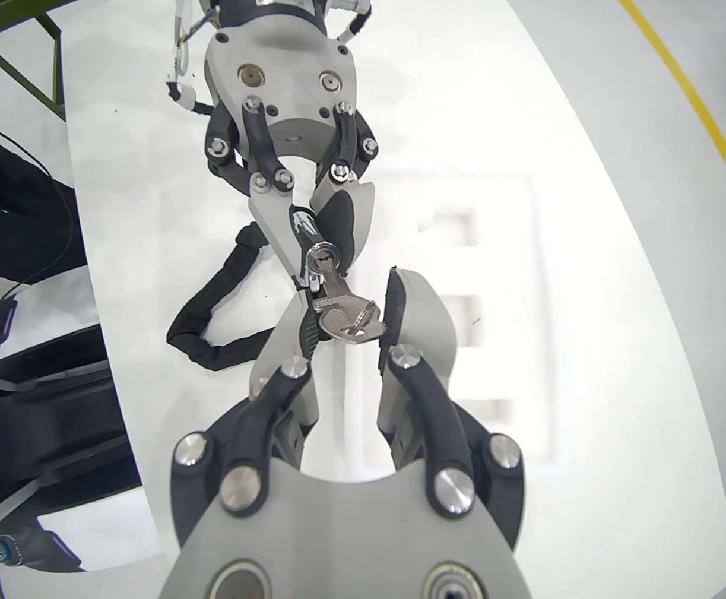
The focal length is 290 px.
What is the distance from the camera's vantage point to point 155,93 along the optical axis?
30.7 centimetres

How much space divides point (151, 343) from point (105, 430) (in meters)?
0.44

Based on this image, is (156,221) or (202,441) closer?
(202,441)

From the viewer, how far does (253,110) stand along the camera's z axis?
0.396 ft

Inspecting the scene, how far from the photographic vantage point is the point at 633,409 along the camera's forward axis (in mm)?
293

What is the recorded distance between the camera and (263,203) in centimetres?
13.5

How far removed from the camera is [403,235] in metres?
0.27

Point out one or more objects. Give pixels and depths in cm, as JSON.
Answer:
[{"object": "lock", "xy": [322, 254], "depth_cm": 14.3}, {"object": "key", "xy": [346, 318], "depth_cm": 10.8}]

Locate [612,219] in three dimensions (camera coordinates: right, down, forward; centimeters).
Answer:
(29.3, -9.3, 31.6)

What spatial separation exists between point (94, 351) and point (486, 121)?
79.8cm

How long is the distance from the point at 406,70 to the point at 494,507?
40.7 cm

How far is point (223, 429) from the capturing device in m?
0.08

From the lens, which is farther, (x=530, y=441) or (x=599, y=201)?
(x=599, y=201)

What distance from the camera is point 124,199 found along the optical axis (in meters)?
0.30

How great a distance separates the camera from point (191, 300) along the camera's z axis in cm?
27.5

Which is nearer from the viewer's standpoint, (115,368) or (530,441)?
(530,441)

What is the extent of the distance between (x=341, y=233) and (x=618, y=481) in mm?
391

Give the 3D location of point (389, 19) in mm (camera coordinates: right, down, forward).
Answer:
(32, -347, 323)
